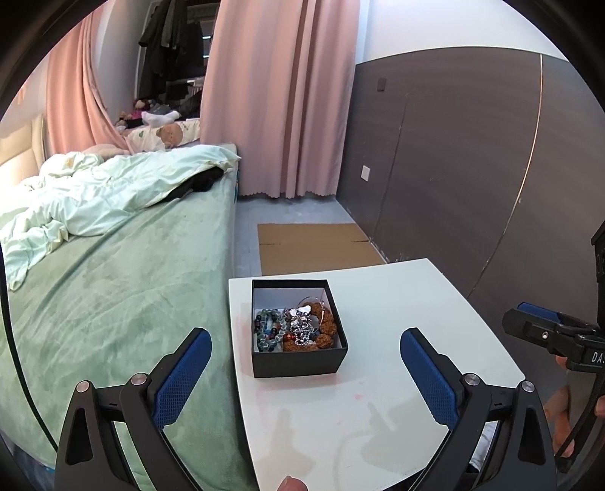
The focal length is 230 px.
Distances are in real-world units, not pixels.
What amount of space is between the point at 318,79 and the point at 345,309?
1562 mm

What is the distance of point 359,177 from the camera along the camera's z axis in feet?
4.870

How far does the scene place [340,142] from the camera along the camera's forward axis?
1.560m

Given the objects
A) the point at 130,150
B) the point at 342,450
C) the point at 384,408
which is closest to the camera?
the point at 342,450

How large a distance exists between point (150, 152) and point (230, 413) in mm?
1280

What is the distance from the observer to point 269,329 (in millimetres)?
289

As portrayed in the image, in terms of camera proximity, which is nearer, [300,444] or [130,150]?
[300,444]

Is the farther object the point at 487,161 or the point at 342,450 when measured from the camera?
the point at 487,161

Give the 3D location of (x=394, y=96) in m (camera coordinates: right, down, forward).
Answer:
(0.497, -0.915, 0.967)

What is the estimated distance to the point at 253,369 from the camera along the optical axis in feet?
0.779

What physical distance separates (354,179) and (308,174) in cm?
35.3

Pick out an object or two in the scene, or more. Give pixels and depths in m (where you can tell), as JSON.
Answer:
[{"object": "dark panelled wall", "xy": [472, 169], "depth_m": 0.631}, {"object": "green bed", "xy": [113, 294], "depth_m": 0.305}, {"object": "white table", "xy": [397, 377], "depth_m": 0.265}, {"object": "black jewelry box", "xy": [298, 358], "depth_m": 0.233}, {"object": "pale rumpled quilt", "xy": [95, 196]}]

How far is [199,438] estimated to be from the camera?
0.577ft

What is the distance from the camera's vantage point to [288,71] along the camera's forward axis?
3.728ft

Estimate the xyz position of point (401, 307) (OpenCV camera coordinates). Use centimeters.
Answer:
(16.8, 7.8, 37.3)

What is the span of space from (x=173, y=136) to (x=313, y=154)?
1059mm

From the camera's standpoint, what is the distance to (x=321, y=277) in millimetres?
417

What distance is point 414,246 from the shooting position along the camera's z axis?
3.313ft
